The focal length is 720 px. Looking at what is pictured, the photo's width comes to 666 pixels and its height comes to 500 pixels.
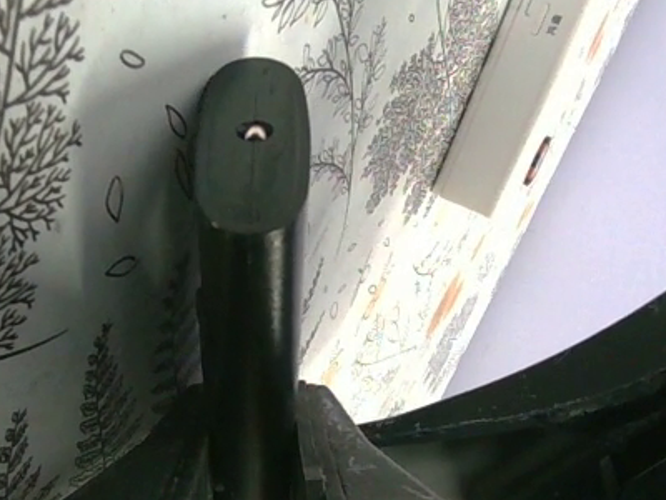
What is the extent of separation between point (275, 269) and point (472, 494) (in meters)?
0.12

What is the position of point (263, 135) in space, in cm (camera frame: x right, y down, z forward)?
(-0.9, -1.4, 8.9)

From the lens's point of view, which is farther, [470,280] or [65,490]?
[470,280]

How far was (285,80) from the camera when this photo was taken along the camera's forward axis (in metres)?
0.10

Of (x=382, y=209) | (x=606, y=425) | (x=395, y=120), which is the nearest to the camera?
(x=606, y=425)

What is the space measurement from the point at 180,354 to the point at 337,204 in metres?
0.06

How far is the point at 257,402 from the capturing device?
9.7 centimetres

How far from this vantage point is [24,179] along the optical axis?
0.08 meters

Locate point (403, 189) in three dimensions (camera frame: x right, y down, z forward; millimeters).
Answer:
(22, -19, 232)

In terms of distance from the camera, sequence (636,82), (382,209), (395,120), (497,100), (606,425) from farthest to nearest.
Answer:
(636,82)
(497,100)
(382,209)
(395,120)
(606,425)

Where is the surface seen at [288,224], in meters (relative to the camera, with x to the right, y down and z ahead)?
(-0.005, -0.003, 0.079)

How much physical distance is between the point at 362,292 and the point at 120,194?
6.07 inches

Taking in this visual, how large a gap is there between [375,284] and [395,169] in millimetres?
55

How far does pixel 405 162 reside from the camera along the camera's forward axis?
0.720 feet

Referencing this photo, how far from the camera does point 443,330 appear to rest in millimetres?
527

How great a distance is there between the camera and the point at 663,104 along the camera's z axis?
81.9cm

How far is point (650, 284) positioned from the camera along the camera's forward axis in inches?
31.47

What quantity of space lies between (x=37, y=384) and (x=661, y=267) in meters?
0.81

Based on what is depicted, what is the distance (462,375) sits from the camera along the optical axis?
0.83m

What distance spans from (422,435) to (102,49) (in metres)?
0.12

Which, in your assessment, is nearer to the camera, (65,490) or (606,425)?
(65,490)

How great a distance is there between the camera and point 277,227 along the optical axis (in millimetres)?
78

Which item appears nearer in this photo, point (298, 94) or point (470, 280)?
point (298, 94)
